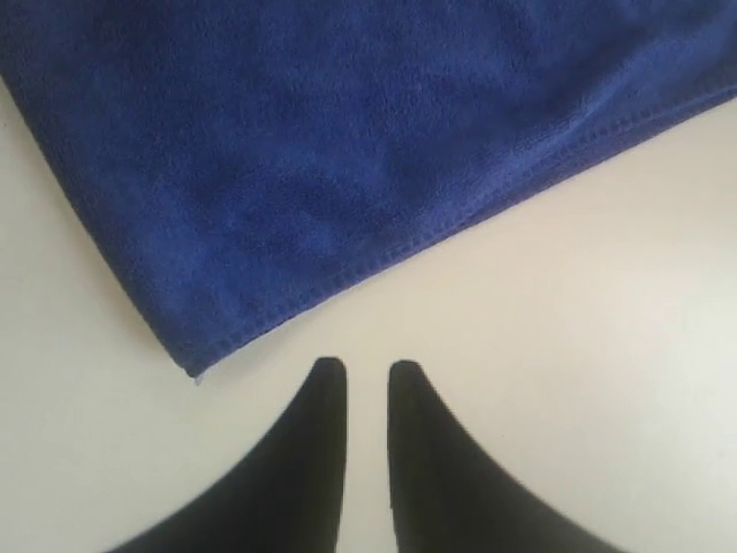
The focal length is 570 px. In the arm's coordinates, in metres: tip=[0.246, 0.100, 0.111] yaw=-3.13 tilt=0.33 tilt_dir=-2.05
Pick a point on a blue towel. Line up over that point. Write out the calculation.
Blue towel: at (251, 154)
Going straight down, the gripper lands at: (318, 319)
Offset right in the picture ≈ -0.025 m
Offset up in the picture ≈ 0.062 m
Picture right, in the arm's axes = (cos(yaw), sin(yaw)) = (cos(-3.13), sin(-3.13)) = (-1.000, -0.012)
Picture up, in the arm's axes = (-sin(yaw), cos(yaw)) = (0.012, -1.000)
Move = offset right × picture right + offset up × picture up = -0.025 × (-1.000, -0.012) + 0.062 × (0.012, -1.000) = (0.026, -0.062) m
Goal = tip + move = (0.246, 0.100) + (0.026, -0.062) = (0.272, 0.038) m
Length of the move = √(0.026² + (-0.062)²) = 0.067 m
Lined up before the move (within 0.02 m)? 0.067 ≥ 0.02, so no
